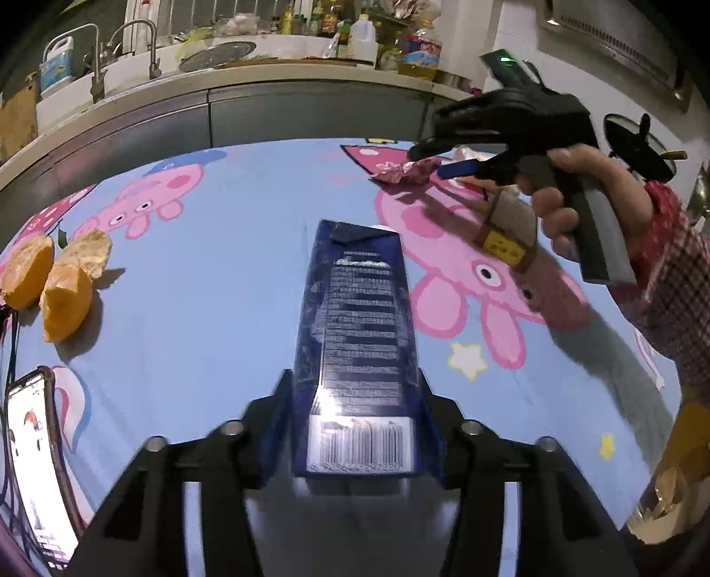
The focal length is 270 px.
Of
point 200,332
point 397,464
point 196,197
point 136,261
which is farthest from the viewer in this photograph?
point 196,197

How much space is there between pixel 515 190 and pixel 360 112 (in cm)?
61.5

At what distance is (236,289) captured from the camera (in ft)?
0.546

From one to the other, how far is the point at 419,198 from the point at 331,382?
23.5 centimetres

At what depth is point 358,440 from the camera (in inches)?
3.37

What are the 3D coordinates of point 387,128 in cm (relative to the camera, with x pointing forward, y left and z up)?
(82.0, -11.2, 55.0)

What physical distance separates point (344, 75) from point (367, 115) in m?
0.171

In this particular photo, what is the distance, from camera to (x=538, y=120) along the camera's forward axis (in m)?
0.130

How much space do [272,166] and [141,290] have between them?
0.695 feet

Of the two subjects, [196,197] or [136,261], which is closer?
[136,261]

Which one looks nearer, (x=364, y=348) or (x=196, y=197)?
(x=364, y=348)

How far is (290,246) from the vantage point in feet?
0.658

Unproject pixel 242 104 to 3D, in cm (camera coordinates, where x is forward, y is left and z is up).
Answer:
(48.8, 25.8, 43.4)

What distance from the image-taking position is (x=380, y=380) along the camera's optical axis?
10.1cm

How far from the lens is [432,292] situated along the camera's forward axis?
0.189 meters

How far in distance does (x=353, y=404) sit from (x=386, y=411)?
13mm

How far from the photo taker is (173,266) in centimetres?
17.1

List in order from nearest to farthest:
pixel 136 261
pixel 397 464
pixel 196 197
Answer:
1. pixel 397 464
2. pixel 136 261
3. pixel 196 197

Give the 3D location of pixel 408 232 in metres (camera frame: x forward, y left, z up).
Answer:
(0.231, -0.046, 0.049)

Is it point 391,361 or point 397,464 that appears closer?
point 397,464

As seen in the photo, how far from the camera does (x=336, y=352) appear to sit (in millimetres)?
107

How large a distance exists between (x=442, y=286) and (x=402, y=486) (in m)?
0.138

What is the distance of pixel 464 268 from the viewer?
0.212m
